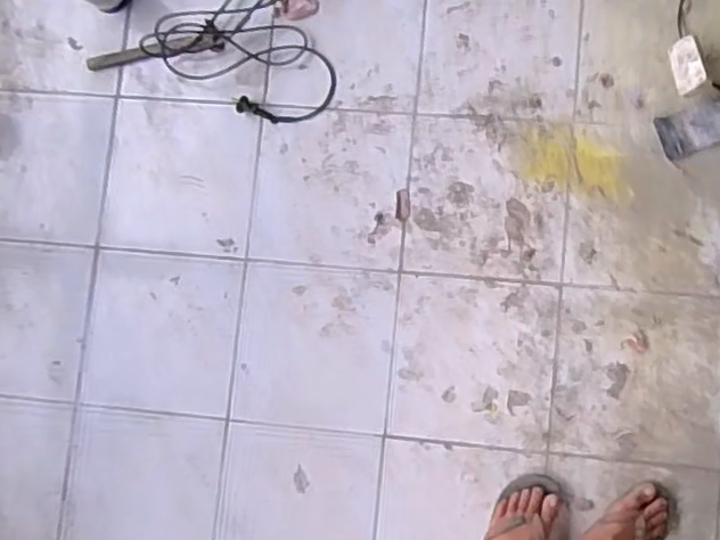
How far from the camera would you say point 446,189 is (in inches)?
55.47

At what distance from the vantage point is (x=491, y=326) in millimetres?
1376

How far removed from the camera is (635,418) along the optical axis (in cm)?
128.5

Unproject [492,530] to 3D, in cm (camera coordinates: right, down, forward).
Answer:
(25.2, 47.3, 134.2)

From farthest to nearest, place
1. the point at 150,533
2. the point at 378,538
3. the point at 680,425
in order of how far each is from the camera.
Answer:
the point at 150,533 > the point at 378,538 > the point at 680,425

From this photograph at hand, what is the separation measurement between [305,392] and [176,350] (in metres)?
0.285

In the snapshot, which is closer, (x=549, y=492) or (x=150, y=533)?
(x=549, y=492)

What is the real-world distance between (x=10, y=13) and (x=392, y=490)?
51.80 inches

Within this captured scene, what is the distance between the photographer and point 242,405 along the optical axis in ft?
5.112

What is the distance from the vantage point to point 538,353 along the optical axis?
1349 millimetres

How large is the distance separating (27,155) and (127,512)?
0.782m

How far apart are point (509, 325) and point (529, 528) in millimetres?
361

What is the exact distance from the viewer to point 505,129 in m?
1.371

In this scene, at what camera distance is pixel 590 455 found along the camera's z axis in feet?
4.299

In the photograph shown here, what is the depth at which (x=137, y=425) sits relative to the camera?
1.600 meters

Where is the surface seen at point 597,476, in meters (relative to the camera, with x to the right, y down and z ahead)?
(0.441, 0.379, 1.303)

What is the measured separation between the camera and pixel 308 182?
1.501 m

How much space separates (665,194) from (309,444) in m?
0.846

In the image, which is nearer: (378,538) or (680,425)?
(680,425)

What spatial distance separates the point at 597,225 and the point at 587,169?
0.109 m

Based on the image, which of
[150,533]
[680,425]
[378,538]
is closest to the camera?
[680,425]

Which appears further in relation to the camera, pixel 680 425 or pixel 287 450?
pixel 287 450

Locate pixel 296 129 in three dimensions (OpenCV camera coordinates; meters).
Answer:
(-0.113, -0.284, 1.503)
